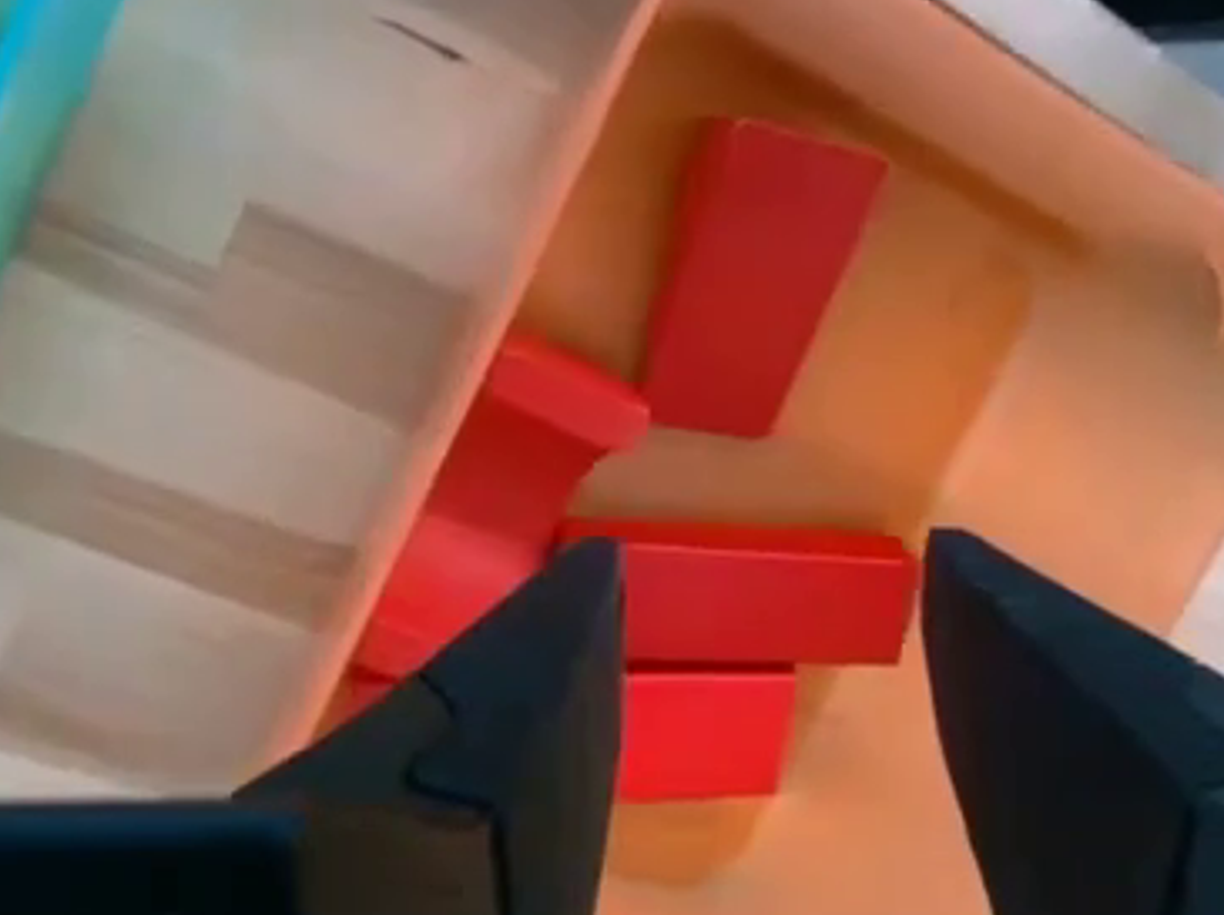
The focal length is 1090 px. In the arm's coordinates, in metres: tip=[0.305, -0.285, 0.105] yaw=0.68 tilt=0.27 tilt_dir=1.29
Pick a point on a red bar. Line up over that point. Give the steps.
Red bar: at (783, 186)
Going straight down, the gripper lands at: (639, 407)
Gap right in the image ~ 0.027 m
Gap up in the image ~ 0.036 m
Image right, in the arm's axes = (cos(yaw), sin(yaw)) = (cos(0.68), sin(0.68)) = (0.778, 0.629)
Image up, in the arm's axes = (-sin(yaw), cos(yaw)) = (-0.629, 0.778)
Move = gap right * image right + gap up * image up = 0.027 * (0.778, 0.629) + 0.036 * (-0.629, 0.778) = (-0.002, 0.045) m
New position = tip + move = (0.305, -0.285) + (-0.002, 0.045) = (0.303, -0.240) m
Distance to move = sqrt((-0.002)**2 + 0.045**2) = 0.045 m
Lined up already (within 0.02 m)? 0.045 >= 0.02, so no
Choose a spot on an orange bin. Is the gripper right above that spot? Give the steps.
Orange bin: at (1058, 370)
Going straight down, the gripper lands at: (639, 407)
Gap right in the image ~ 0.096 m
Gap up in the image ~ -0.002 m
Image right, in the arm's axes = (cos(yaw), sin(yaw)) = (cos(0.68), sin(0.68)) = (0.778, 0.629)
Image up, in the arm's axes = (-sin(yaw), cos(yaw)) = (-0.629, 0.778)
Move = gap right * image right + gap up * image up = 0.096 * (0.778, 0.629) + (-0.002) * (-0.629, 0.778) = (0.076, 0.059) m
New position = tip + move = (0.305, -0.285) + (0.076, 0.059) = (0.381, -0.226) m
Distance to move = sqrt(0.076**2 + 0.059**2) = 0.096 m
Lined up (within 0.02 m)? 0.096 >= 0.02, so no
